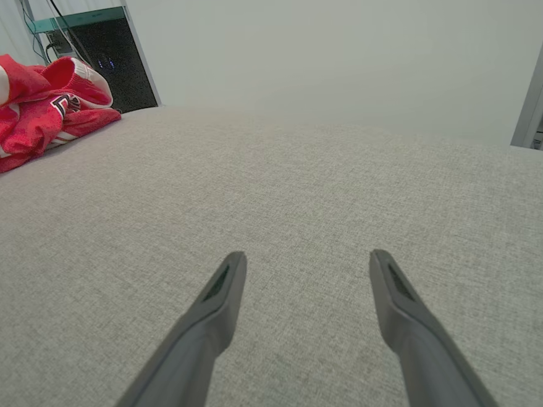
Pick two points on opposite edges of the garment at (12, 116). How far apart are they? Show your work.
Physical size ≈ 12.1 cm
Edge pixels: (9, 56), (16, 167)
Apparent size = √((16 - 9)² + (167 - 56)²) = 111 px
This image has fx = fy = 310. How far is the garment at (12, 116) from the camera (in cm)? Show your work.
Distance = focal length · physical size / apparent size = 310 · 12.1 / 111 = 33.8 cm
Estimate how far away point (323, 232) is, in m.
0.191
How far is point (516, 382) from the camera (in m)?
0.114
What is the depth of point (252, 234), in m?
0.195
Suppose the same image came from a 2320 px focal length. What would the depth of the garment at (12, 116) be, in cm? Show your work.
Distance = focal length · physical size / apparent size = 2320 · 12.1 / 111 = 252.9 cm
